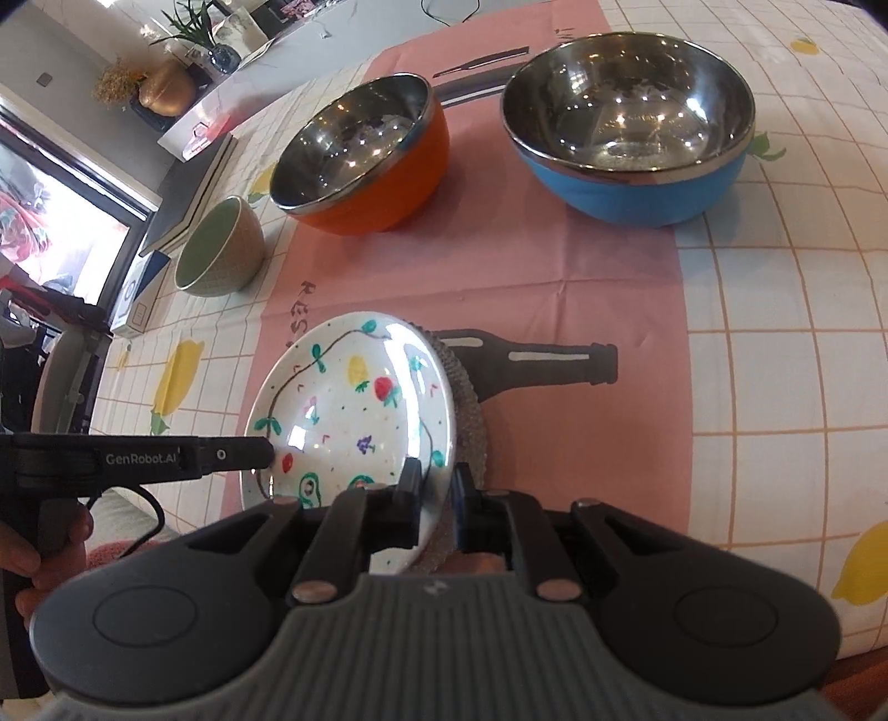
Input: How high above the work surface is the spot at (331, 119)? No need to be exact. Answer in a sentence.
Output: Its height is 6 cm.
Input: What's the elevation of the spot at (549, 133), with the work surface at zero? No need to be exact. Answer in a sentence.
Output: Its height is 5 cm.
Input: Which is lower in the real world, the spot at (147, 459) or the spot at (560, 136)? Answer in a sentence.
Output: The spot at (560, 136) is lower.
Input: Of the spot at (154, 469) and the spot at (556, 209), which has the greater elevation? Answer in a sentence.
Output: The spot at (154, 469) is higher.
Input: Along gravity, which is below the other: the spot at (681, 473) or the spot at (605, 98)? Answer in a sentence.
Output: The spot at (681, 473) is lower.
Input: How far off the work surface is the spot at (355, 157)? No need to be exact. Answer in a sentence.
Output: It's 4 cm up.
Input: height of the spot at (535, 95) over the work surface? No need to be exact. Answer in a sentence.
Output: Its height is 6 cm.
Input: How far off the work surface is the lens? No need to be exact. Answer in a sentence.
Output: The camera is at 19 cm.
